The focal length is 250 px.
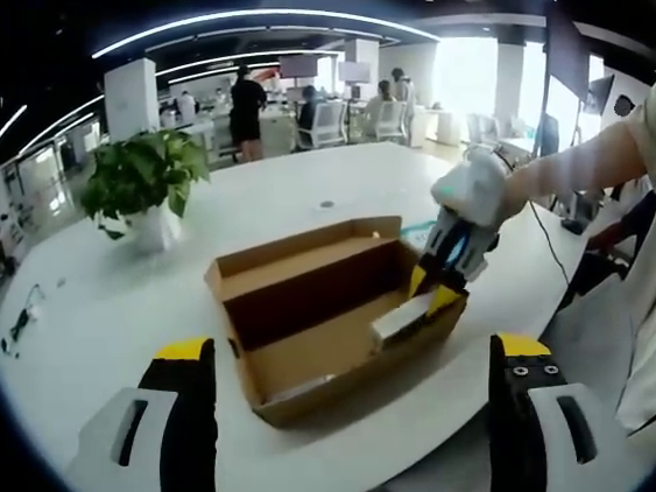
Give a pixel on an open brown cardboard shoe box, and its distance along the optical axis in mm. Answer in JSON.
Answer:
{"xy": [322, 309], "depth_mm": 379}

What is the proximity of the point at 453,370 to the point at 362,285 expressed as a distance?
198 millimetres

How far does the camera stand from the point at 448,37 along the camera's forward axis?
3.535 metres

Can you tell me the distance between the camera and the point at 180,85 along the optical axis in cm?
458.6

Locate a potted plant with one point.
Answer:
(146, 181)

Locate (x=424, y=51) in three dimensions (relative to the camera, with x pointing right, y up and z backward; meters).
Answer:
(2.186, 4.613, -4.166)

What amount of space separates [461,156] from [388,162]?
11.492ft

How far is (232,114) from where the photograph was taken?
2349 mm

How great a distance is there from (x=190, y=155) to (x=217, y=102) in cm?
623.9

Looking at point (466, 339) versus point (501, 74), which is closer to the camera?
point (466, 339)

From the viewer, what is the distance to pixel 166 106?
445.3 cm

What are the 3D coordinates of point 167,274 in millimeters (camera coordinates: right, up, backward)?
(-366, -69, -470)

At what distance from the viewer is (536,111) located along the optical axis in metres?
2.714

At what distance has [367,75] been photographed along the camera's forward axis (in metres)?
3.189

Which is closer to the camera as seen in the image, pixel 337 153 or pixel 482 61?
pixel 337 153

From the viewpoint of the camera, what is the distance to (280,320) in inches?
13.77

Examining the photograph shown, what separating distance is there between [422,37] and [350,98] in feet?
10.397

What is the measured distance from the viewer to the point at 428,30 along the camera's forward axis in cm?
350.3

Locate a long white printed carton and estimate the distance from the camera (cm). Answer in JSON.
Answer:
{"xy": [397, 318], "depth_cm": 28.4}

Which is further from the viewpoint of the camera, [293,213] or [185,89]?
[185,89]
